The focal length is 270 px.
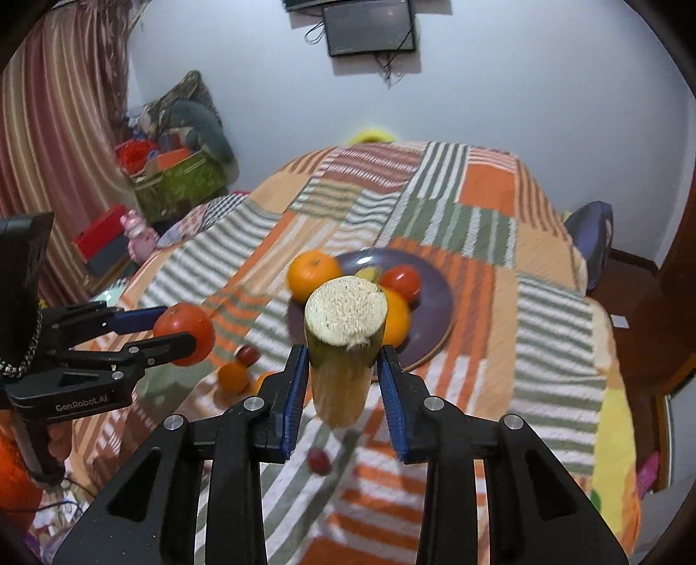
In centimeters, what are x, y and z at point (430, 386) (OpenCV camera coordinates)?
(8.4, 9.0, 22.6)

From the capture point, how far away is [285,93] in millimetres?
1100

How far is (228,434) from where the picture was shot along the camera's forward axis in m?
0.061

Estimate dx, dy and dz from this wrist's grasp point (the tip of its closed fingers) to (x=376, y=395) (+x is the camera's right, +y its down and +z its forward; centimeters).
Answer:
(3.2, 6.1, 10.1)

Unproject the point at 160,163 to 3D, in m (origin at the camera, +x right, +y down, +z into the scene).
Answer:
(-0.947, -0.658, 1.074)

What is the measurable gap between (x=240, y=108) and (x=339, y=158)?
1.142 metres

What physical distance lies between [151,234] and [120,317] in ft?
3.001

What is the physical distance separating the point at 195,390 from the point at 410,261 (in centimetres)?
30.2

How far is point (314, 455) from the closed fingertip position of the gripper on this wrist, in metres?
0.120

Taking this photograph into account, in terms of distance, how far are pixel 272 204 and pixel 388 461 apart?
1.550 ft

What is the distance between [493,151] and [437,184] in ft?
0.838

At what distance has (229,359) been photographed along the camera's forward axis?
11.30 inches

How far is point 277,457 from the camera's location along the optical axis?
0.209 feet

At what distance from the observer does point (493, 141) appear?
97.8 cm

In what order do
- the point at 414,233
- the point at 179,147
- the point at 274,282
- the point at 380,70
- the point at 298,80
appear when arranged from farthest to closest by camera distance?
the point at 179,147 → the point at 298,80 → the point at 380,70 → the point at 414,233 → the point at 274,282

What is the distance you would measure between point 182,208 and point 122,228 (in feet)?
1.081

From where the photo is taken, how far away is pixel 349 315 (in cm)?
10.1

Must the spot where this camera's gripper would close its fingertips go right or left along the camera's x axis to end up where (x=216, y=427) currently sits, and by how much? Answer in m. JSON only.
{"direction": "left", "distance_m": 0.039}

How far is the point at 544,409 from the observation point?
0.182 m

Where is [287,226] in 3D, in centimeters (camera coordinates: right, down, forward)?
(-9.3, -11.0, 46.4)

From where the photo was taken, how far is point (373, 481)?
0.556ft

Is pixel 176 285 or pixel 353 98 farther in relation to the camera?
pixel 353 98

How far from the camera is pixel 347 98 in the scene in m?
1.057

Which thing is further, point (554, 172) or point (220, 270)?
point (554, 172)

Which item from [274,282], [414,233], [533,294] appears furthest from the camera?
[414,233]

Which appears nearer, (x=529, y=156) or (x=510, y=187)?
(x=510, y=187)

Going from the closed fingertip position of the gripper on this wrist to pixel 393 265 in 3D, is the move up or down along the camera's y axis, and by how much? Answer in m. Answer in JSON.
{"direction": "up", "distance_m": 0.065}
